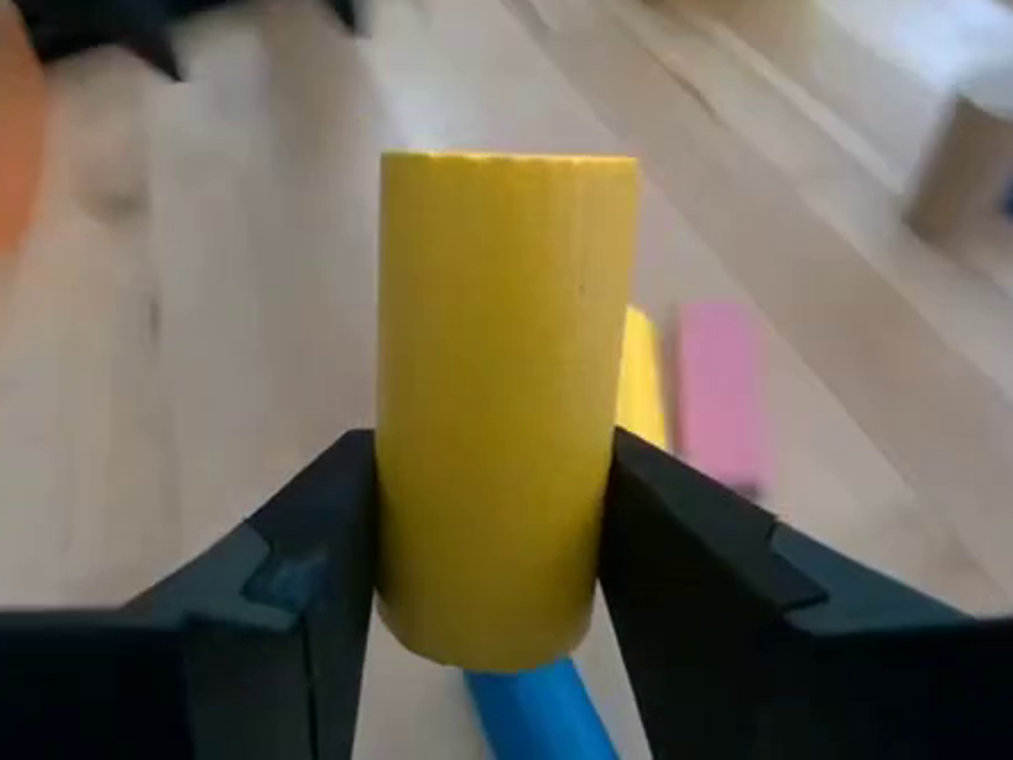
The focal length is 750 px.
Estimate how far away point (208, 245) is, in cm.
38.7
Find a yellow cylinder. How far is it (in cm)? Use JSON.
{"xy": [505, 395], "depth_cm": 8.3}
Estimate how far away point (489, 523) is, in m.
0.087
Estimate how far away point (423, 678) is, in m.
0.231
